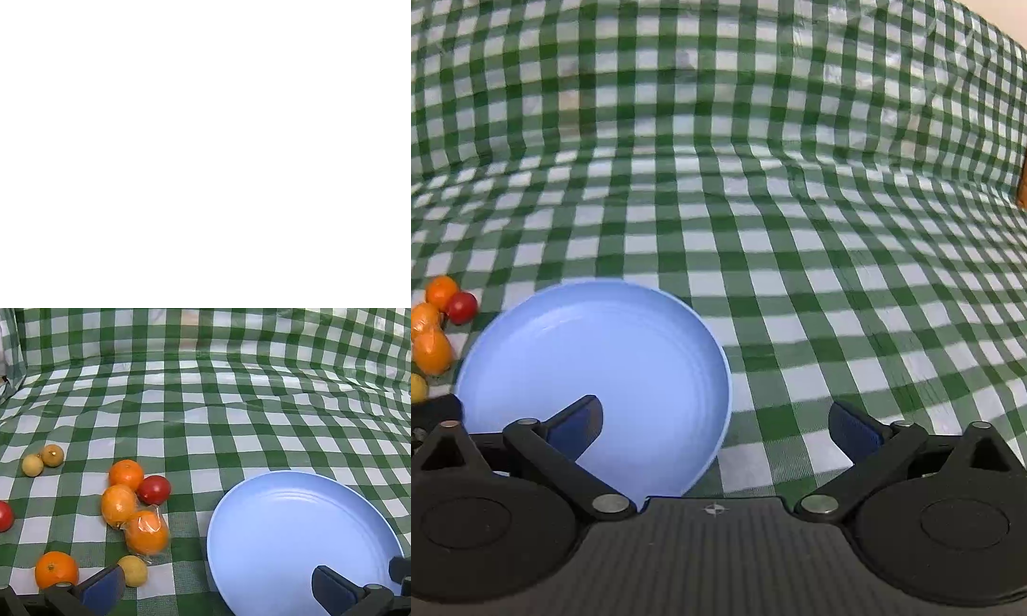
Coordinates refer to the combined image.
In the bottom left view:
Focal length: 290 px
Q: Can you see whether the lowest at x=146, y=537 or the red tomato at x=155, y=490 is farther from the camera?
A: The red tomato.
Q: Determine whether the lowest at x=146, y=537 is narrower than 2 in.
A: Yes.
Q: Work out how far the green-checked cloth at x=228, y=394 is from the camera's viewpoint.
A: Approx. 440 mm.
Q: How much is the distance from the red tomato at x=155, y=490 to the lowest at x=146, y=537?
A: Approx. 64 mm.
